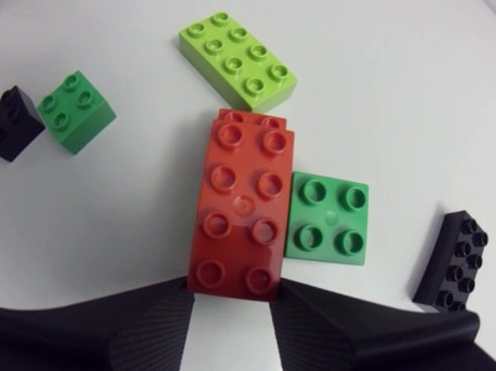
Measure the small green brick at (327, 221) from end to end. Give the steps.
Real size ≈ 3.0 cm
Endpoints: (324, 260), (332, 179)
Apparent size = √((332 - 324)² + (260 - 179)²) = 81 px
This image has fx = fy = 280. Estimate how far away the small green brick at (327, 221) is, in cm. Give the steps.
Depth = focal length · real size / apparent size = 280 · 3.0 / 81 = 10.4 cm
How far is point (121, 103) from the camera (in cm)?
13.9
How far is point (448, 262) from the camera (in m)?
0.125
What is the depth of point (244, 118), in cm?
10.9
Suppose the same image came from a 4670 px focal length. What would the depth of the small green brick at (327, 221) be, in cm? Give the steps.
Depth = focal length · real size / apparent size = 4670 · 3.0 / 81 = 173.0 cm
